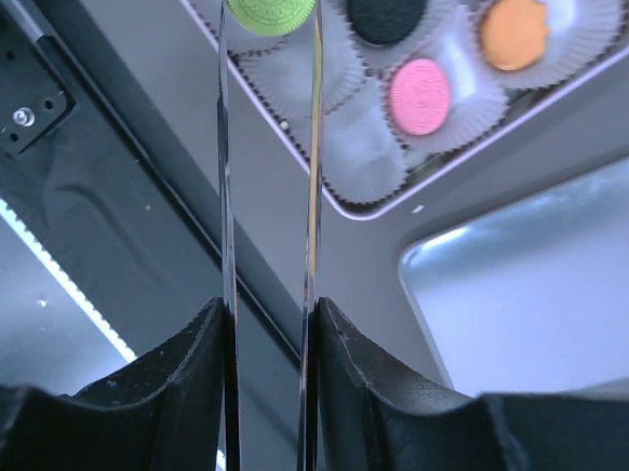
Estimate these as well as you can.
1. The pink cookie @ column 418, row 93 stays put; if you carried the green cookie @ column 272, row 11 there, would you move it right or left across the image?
right
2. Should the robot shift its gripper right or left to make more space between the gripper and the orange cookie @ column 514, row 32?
left
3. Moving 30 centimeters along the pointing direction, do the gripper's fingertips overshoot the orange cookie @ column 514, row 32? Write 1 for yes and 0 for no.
1
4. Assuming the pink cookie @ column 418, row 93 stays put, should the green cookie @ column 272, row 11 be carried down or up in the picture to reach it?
down
